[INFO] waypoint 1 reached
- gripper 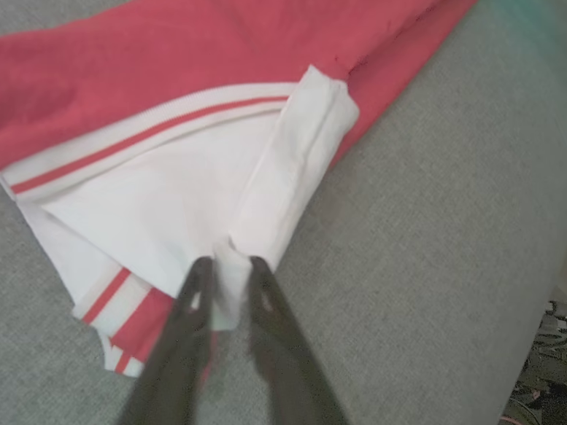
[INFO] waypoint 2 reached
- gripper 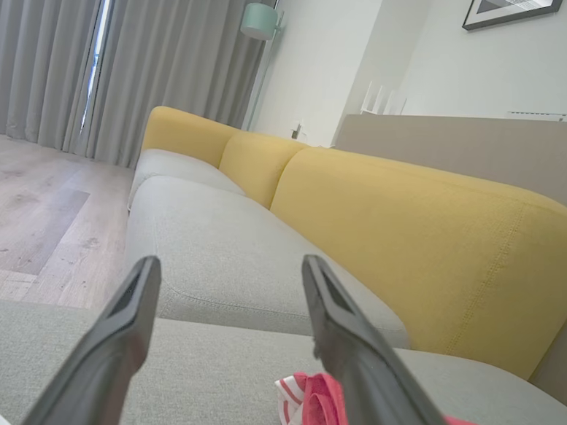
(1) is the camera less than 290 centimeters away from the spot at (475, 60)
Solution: Yes
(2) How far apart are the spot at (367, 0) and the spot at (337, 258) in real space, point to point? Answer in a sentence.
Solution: The segment joining the spot at (367, 0) and the spot at (337, 258) has a length of 159.5 centimeters.
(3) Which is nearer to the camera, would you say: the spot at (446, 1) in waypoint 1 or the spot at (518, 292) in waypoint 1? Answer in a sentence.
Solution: Between the spot at (446, 1) in waypoint 1 and the spot at (518, 292) in waypoint 1, the one closer to the camera is the spot at (518, 292) in waypoint 1.
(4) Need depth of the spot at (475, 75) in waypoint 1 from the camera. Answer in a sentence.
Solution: In camera coordinates, the spot at (475, 75) in waypoint 1 has a depth of 29.7 centimeters.
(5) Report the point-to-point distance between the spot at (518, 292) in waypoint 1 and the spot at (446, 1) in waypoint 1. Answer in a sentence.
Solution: The distance of the spot at (518, 292) in waypoint 1 from the spot at (446, 1) in waypoint 1 is about 22.1 centimeters.
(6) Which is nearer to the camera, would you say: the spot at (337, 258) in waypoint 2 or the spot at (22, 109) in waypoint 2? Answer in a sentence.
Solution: In the comparison between the spot at (337, 258) in waypoint 2 and the spot at (22, 109) in waypoint 2, the closer to the camera is the spot at (337, 258) in waypoint 2.
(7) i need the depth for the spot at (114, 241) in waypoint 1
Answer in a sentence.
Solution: The estimated depth of the spot at (114, 241) in waypoint 1 from the camera is 13.8 centimeters.
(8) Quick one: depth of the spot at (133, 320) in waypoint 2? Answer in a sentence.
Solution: The z-distance from the camera to the spot at (133, 320) in waypoint 2 is 7.4 centimeters.
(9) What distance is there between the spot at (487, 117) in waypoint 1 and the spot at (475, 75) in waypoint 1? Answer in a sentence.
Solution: As the crow flies, the spot at (487, 117) in waypoint 1 to the spot at (475, 75) in waypoint 1 is 3.5 centimeters.
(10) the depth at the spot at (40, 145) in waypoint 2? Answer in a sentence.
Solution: The camera is separated from the spot at (40, 145) in waypoint 2 by 296.8 centimeters.
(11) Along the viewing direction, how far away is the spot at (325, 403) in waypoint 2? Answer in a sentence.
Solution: The spot at (325, 403) in waypoint 2 sits 25.3 centimeters from the camera.
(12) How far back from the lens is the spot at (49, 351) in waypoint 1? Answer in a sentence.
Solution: In camera coordinates, the spot at (49, 351) in waypoint 1 has a depth of 12.8 centimeters.
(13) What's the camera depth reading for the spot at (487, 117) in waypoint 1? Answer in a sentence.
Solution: The spot at (487, 117) in waypoint 1 lies at roughly 28.8 centimeters from the camera.
